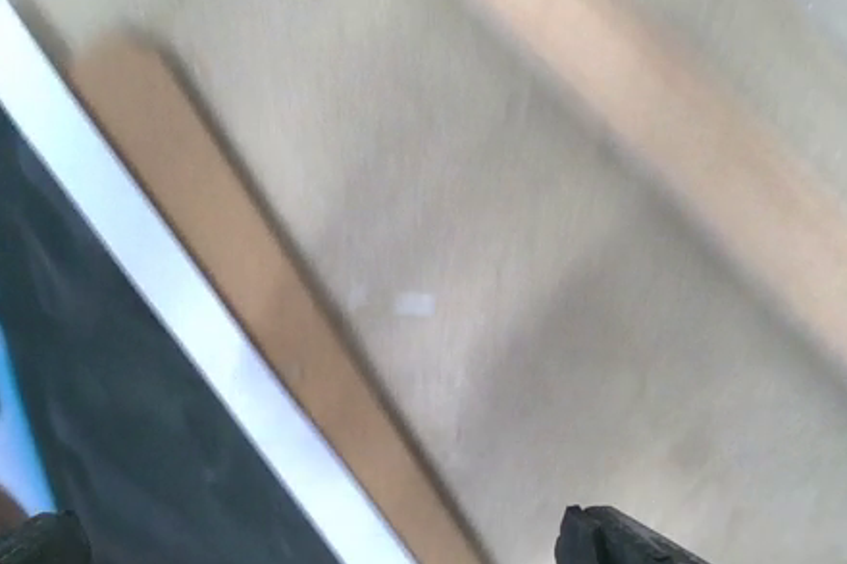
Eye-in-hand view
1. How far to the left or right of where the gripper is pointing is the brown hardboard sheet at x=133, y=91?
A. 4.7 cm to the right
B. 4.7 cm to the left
B
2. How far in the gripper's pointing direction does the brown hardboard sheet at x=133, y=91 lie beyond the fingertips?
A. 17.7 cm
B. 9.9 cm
B
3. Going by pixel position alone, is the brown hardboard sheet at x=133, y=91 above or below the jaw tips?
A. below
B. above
B
